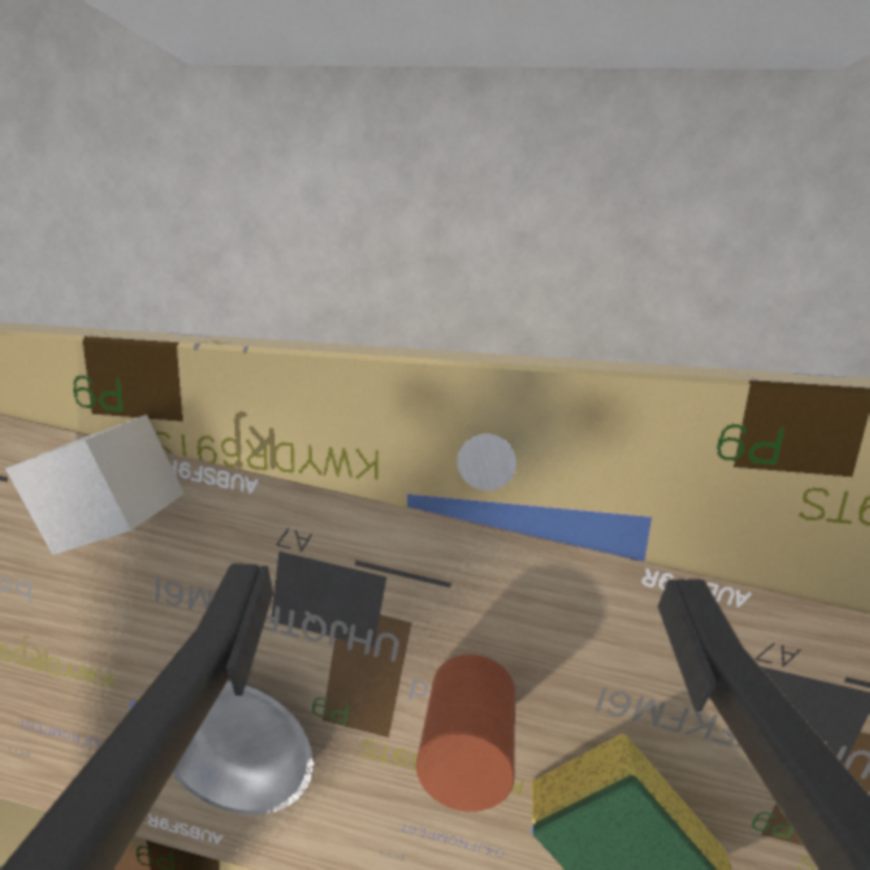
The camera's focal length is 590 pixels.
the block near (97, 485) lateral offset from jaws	Left by 14.4 cm.
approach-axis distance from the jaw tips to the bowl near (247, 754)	5.5 cm.
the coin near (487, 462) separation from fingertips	10.7 cm.
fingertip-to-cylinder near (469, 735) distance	11.6 cm.
